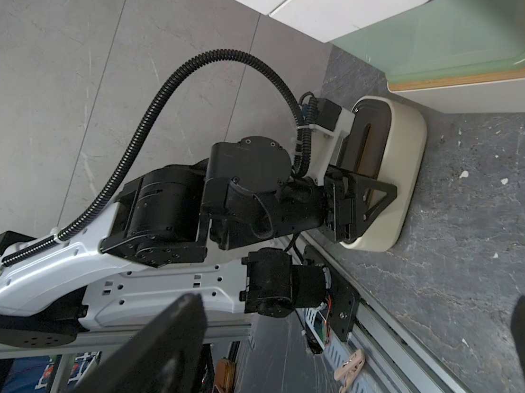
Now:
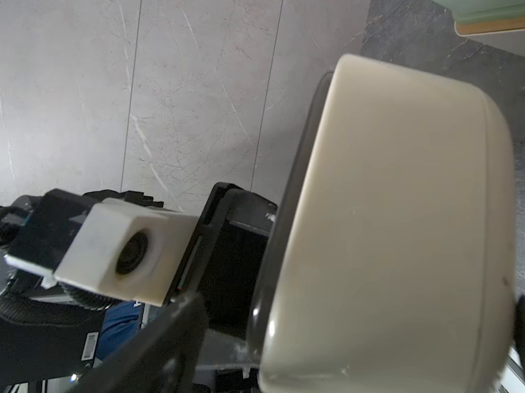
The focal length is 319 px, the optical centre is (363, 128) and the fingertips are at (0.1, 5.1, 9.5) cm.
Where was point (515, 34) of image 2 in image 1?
[428, 92]
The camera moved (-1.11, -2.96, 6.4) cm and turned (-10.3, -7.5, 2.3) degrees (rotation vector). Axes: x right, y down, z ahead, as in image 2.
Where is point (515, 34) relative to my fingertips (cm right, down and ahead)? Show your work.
In image 1: (428, 92)
Lens distortion: small
Without the rotation = (428, 92) rotated by (10.3, 7.5, -2.3) degrees = (474, 26)
Parallax in x = 474 - 515 = -41 px
Pixels from centre = 474 - 363 = 111 px
Depth = (focal length × move right - pixels from centre × move ahead) / parallax = (319 × (-1.11) - 111 × 6.4) / (-41) = (-354.09 - 710.4) / (-41) = -1064.49 / (-41) = 26.0 cm
Right of the camera ≈ 12.5 cm
Down from the camera ≈ -7.2 cm
From the fingertips = (right, down, depth) - fingertips = (12.5, -7.2, 26.0) - (0.1, 5.1, 9.5) = (12.4, -12.3, 16.5) cm
Between the fingers? no
